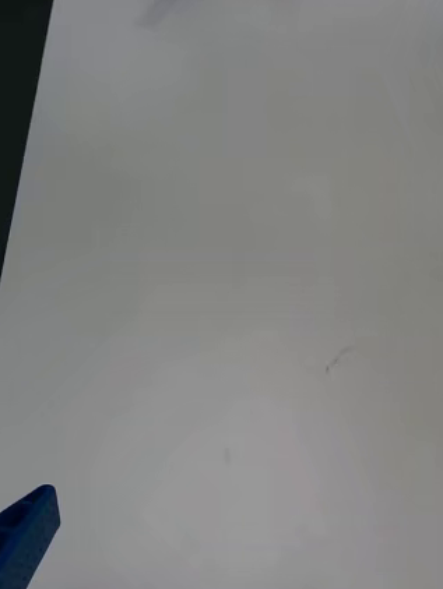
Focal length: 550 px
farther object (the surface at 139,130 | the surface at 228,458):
The surface at 139,130
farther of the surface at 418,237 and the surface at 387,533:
The surface at 418,237
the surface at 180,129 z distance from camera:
0.489 meters
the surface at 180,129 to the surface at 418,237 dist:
0.222 meters
